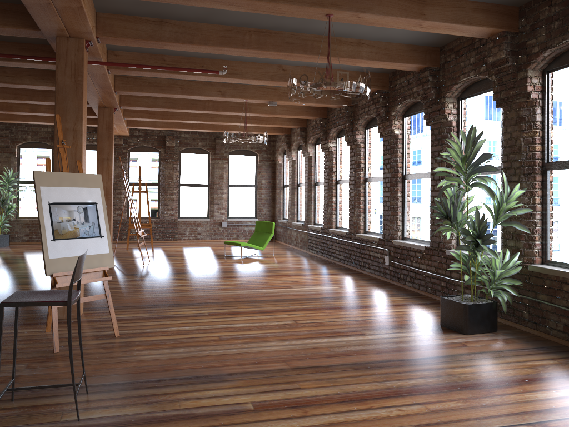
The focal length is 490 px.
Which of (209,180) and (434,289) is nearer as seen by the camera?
(434,289)

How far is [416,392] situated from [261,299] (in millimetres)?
3285

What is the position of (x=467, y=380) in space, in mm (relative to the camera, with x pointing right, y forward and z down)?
(1360, 3668, 1414)

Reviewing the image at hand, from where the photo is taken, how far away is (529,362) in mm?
4099

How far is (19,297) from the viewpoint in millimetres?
3034

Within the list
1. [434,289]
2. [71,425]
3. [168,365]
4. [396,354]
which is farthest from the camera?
[434,289]

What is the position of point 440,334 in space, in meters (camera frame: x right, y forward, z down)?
(1.56, 4.92, 1.43)

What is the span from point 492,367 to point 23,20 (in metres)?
5.68

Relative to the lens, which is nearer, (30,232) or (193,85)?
(193,85)

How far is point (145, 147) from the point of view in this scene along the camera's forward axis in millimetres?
14638

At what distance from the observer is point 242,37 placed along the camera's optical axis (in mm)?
5907

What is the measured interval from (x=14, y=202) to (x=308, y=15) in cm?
1189

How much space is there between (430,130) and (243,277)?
3835 mm

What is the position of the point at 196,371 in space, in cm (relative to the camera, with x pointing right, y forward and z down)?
(-68, 381, 139)

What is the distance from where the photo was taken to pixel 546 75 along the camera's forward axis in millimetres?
5090

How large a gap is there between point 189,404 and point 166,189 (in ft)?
39.0

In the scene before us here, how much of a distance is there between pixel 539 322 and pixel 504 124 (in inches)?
83.1

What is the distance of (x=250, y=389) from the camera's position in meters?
3.45

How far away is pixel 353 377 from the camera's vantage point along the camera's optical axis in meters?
3.70

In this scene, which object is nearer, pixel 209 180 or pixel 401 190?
pixel 401 190

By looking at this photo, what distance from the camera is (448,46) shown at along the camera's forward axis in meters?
6.43

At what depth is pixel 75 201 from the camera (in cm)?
469

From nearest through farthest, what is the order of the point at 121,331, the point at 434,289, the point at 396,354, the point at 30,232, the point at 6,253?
the point at 396,354
the point at 121,331
the point at 434,289
the point at 6,253
the point at 30,232
